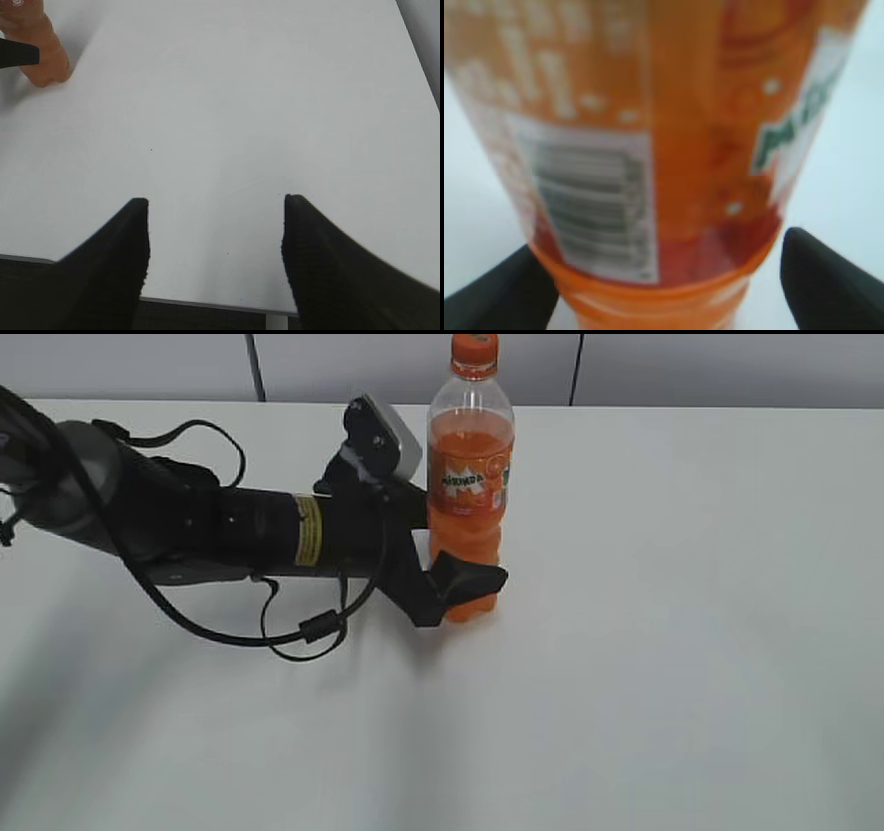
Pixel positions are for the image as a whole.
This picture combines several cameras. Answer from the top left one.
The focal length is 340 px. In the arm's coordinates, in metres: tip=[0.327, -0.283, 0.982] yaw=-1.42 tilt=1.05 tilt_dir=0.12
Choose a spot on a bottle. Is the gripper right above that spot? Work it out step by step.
Bottle: at (41, 55)
Going straight down, the gripper lands at: (201, 325)
Offset right in the picture ≈ -0.205 m
Offset up in the picture ≈ 0.297 m
Picture right, in the arm's axes = (cos(yaw), sin(yaw)) = (cos(-1.42), sin(-1.42)) = (0.150, -0.989)
Picture up, in the arm's axes = (-sin(yaw), cos(yaw)) = (0.989, 0.150)
Move = offset right · picture right + offset up · picture up = -0.205 · (0.150, -0.989) + 0.297 · (0.989, 0.150) = (0.263, 0.247) m
Goal = tip + move = (0.327, -0.283) + (0.263, 0.247) = (0.590, -0.036) m
Distance to move = √(0.263² + 0.247²) = 0.361 m
Lined up (within 0.02 m)? 0.361 ≥ 0.02, so no
